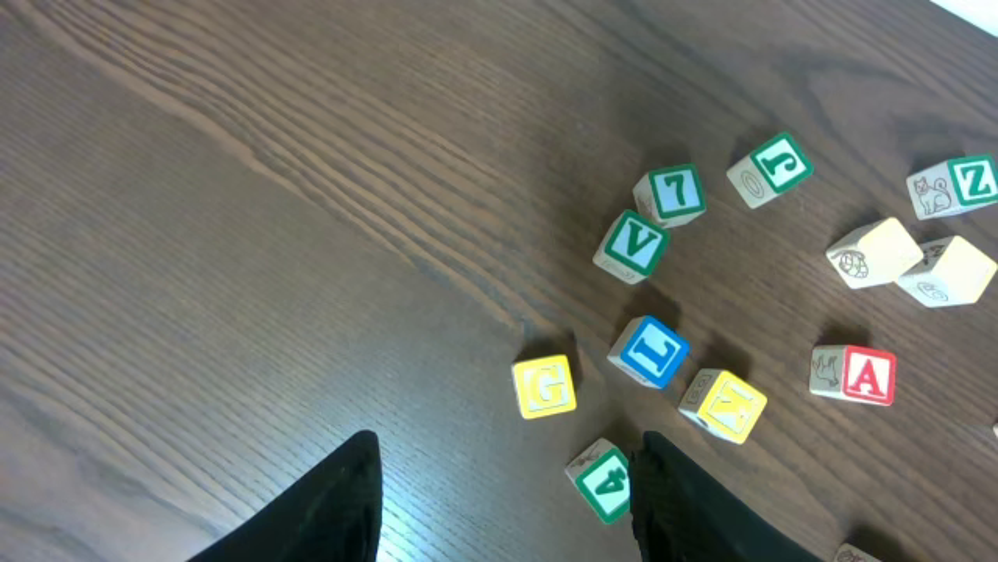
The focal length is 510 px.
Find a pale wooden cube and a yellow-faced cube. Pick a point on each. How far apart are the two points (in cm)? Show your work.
Pale wooden cube: pixel (947, 280), depth ≈ 29.2 cm
Yellow-faced cube: pixel (541, 375), depth ≈ 27.6 cm
Difference across the image ≈ 24.3 cm
Depth difference = 29.2 − 27.6 = 1.6 cm
Total distance = √(difference across the image² + depth difference²) = √(24.3² + 1.6²) = 24.4 cm
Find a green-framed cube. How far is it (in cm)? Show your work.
Position in the image: (671, 197)
Edges: (638, 205), (702, 188)
Span in the image = √((702 − 638)² + (205 − 188)²) = 66 px
Actual span ≈ 3.7 cm
Depth = focal length × actual span / span in the image = 510 × 3.7 / 66 = 28.6 cm
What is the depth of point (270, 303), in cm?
30.6
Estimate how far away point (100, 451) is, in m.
0.291
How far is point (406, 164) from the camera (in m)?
0.322
